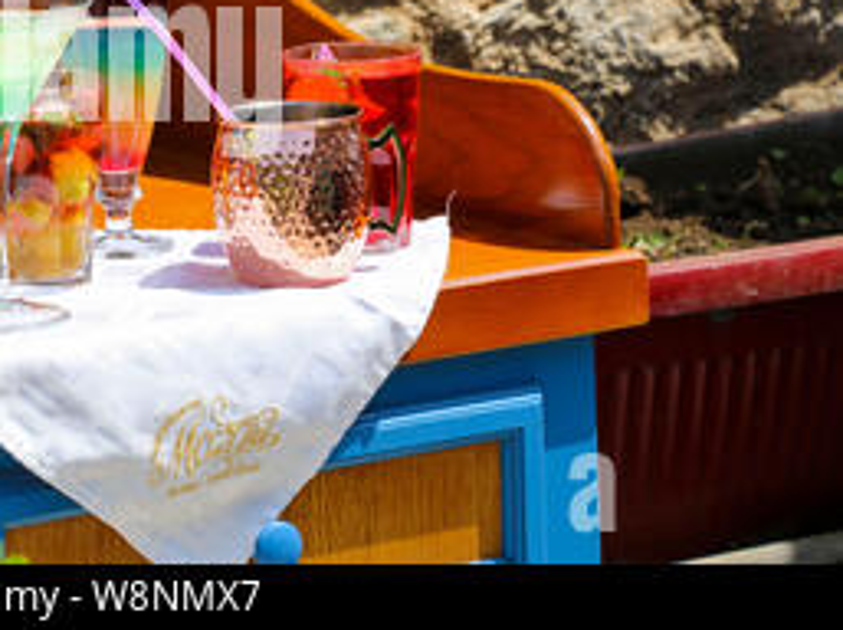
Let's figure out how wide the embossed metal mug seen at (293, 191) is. 0.08 metres
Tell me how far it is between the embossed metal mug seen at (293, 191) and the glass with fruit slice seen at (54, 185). 0.13 metres
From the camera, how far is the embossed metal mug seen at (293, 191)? 1.53 metres
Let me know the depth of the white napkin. 1.47 metres
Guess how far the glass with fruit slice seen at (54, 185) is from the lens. 1.55 metres
